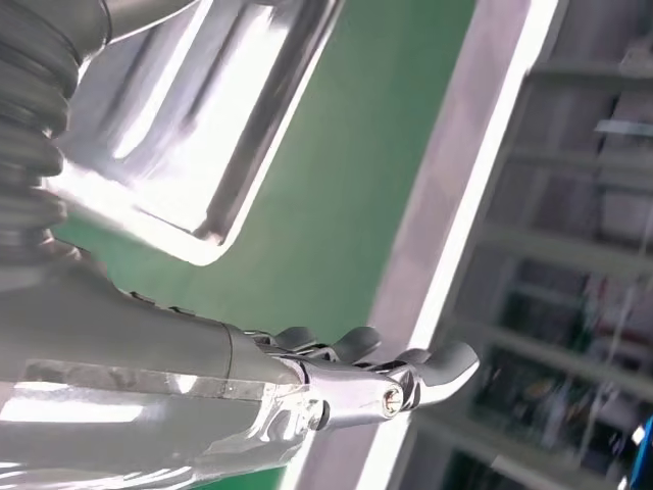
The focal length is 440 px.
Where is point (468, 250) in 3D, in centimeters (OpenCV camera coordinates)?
(94.4, 3.7, 285.3)

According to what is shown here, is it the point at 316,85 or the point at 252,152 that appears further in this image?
the point at 316,85

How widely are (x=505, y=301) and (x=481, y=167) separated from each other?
86.4 centimetres

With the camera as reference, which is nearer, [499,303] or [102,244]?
[102,244]

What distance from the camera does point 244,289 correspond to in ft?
1.594

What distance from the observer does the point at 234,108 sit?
0.320m

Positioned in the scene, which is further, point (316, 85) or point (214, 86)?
point (316, 85)

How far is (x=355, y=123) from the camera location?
56.2 cm

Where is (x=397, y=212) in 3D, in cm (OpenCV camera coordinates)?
(11.3, -5.1, 69.1)

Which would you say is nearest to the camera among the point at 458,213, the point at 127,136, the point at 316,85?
the point at 127,136

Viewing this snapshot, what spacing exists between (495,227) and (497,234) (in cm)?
5.4

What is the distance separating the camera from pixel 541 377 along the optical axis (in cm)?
252.5

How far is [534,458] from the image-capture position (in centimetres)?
230.8

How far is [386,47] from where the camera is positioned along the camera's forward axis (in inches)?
22.47

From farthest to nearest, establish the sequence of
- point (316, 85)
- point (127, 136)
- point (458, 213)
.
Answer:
point (458, 213) > point (316, 85) > point (127, 136)

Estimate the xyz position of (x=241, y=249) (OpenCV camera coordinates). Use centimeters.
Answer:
(-8.8, 0.5, 46.9)

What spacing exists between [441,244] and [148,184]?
8.127 feet

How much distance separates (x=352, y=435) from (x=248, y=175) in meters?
2.353

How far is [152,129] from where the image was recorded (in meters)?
0.279

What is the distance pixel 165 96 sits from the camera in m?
0.283

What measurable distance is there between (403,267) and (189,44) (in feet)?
7.030

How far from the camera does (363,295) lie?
671 millimetres

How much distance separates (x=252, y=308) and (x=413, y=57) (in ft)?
1.367
